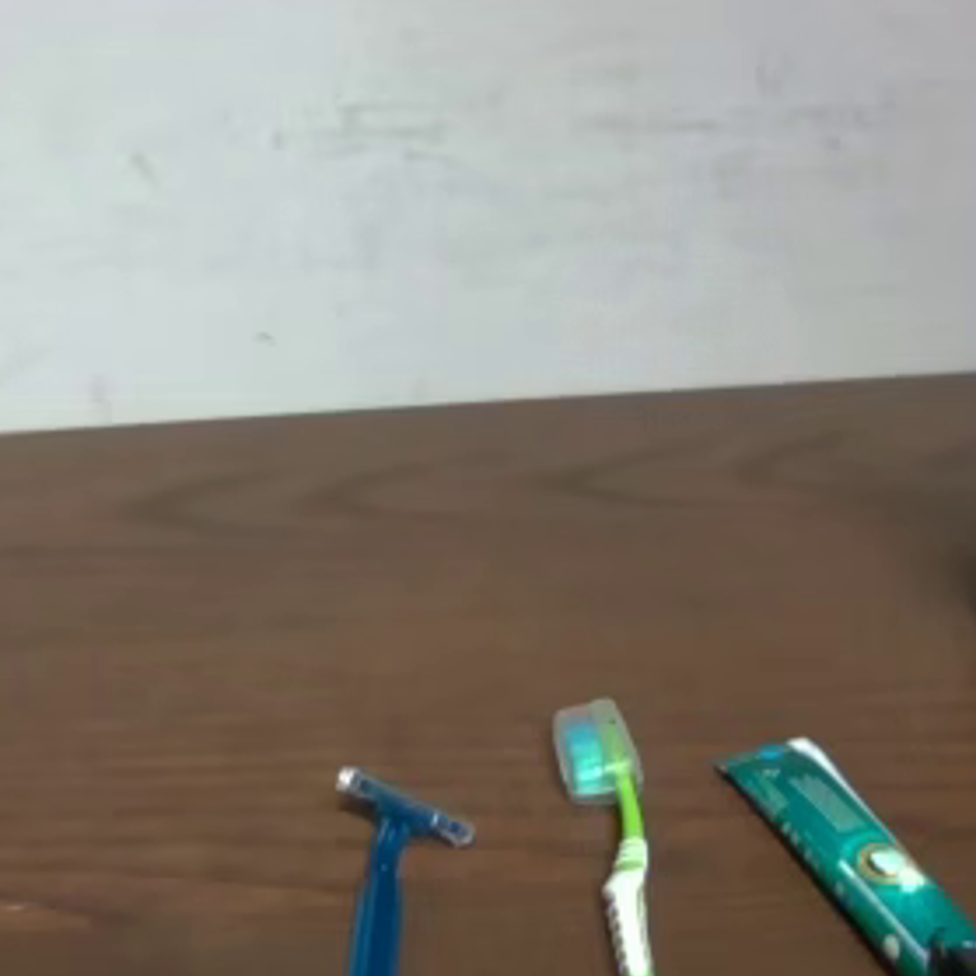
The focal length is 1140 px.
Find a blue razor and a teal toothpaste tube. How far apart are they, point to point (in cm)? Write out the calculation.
Blue razor: pixel (411, 820), depth ≈ 34.9 cm
Teal toothpaste tube: pixel (792, 781), depth ≈ 34.7 cm
Gap across the image ≈ 11.7 cm
Depth gap = 34.9 − 34.7 = 0.2 cm
Distance = √(gap across the image² + depth gap²) = √(11.7² + 0.2²) = 11.7 cm
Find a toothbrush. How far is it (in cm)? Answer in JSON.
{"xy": [596, 753], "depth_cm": 35.9}
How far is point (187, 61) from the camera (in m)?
0.513
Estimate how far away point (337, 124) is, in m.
0.534
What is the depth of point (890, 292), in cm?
60.7
